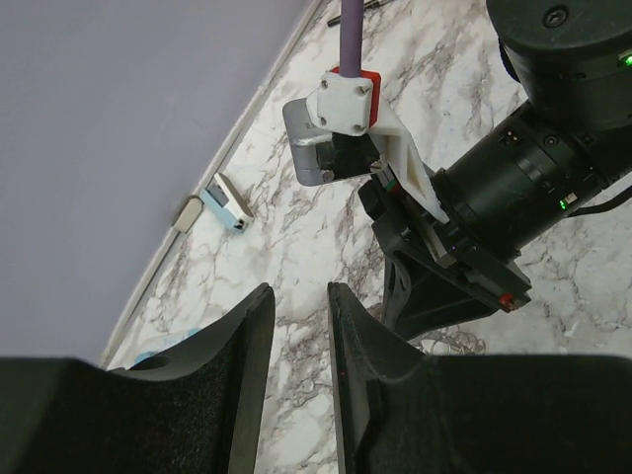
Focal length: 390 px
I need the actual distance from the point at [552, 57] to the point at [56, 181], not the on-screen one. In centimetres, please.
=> 56.5
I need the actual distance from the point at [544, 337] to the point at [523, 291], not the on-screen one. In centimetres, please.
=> 23.5
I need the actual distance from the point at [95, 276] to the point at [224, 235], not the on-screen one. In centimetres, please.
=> 21.7
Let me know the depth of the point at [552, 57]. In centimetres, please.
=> 11.2
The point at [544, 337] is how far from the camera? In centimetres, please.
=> 39.1
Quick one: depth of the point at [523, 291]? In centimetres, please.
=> 20.3
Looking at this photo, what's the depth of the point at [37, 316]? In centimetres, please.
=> 57.2
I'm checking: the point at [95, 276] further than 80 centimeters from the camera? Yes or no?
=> no
